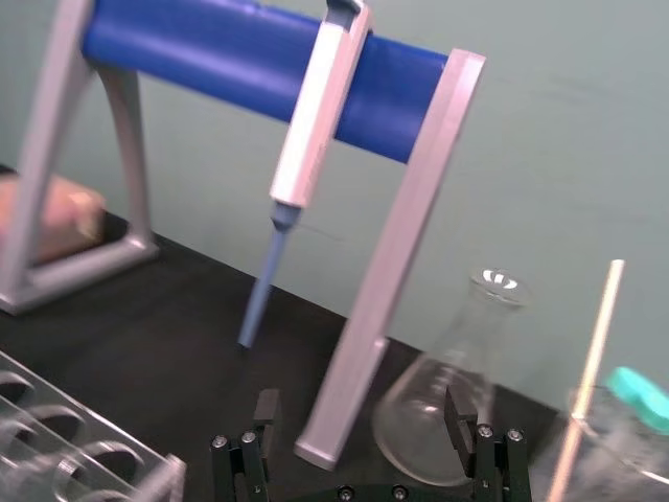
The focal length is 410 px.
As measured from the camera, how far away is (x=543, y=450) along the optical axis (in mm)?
283

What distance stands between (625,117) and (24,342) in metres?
0.682

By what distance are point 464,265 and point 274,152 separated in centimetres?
37.6

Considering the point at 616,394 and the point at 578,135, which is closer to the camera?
the point at 616,394

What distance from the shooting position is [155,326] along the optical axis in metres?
0.365

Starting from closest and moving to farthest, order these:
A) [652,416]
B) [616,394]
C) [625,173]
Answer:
[652,416], [616,394], [625,173]

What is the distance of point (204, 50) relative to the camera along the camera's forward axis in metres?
0.278

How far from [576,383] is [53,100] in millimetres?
739

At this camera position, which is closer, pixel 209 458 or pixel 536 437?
pixel 209 458

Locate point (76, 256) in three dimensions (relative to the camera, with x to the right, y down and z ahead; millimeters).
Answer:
(-273, -1, 426)

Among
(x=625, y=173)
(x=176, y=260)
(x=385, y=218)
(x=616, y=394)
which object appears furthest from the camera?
(x=385, y=218)

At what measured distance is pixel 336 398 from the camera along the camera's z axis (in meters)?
0.273

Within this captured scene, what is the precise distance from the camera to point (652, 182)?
0.526 metres

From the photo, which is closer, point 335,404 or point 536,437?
point 335,404

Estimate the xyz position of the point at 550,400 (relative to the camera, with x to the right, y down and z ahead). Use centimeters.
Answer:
(34.2, 23.0, 66.0)

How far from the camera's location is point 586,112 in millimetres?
530

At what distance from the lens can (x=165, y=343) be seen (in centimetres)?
35.1

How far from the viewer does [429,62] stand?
0.245 meters

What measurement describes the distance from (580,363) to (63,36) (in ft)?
2.401

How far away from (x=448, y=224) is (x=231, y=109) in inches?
16.84

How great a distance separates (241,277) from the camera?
1.563 ft

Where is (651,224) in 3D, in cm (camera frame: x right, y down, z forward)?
(41.4, -4.4, 53.9)

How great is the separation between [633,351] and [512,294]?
47.4cm
